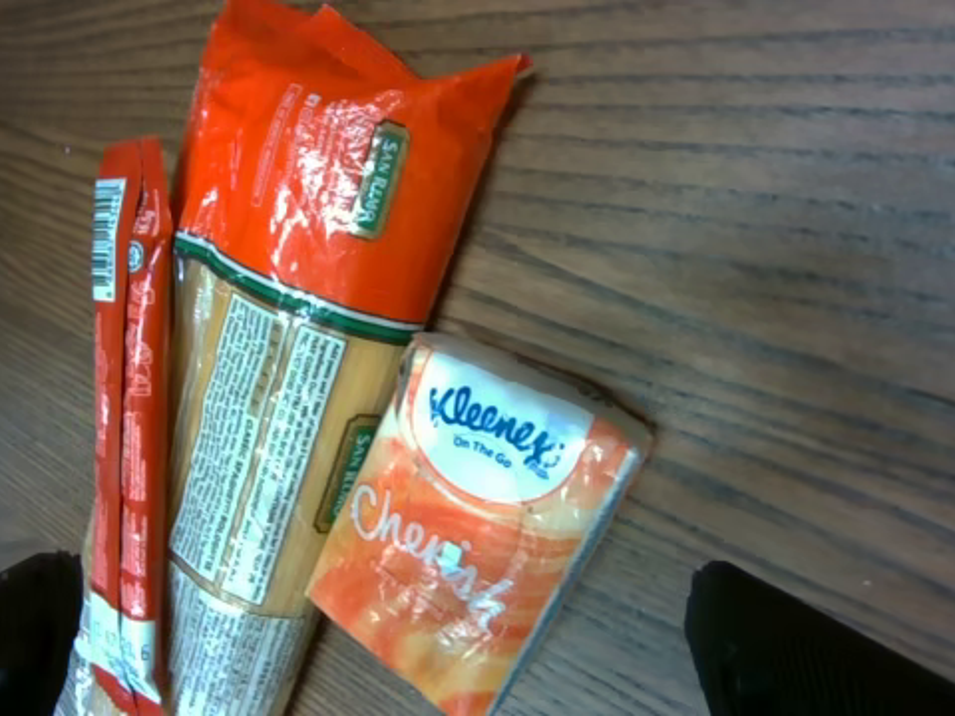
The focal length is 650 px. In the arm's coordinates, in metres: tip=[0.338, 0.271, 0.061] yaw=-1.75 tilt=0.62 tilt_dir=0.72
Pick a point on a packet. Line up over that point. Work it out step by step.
Packet: at (506, 454)
Spot straight below the gripper: (483, 519)
Offset right in the image ~ 0.005 m
Offset up in the image ~ 0.013 m
Image right, in the arm's axes = (cos(yaw), sin(yaw)) = (cos(-1.75), sin(-1.75)) = (-0.178, -0.984)
Image up, in the arm's axes = (-sin(yaw), cos(yaw)) = (0.984, -0.178)
Move = offset right * image right + offset up * image up = 0.005 * (-0.178, -0.984) + 0.013 * (0.984, -0.178) = (0.012, -0.007) m
Goal = tip + move = (0.338, 0.271) + (0.012, -0.007) = (0.350, 0.264) m
Distance to move = sqrt(0.012**2 + (-0.007)**2) = 0.014 m
Lined up before the move (within 0.02 m)? 0.014 < 0.02, so yes
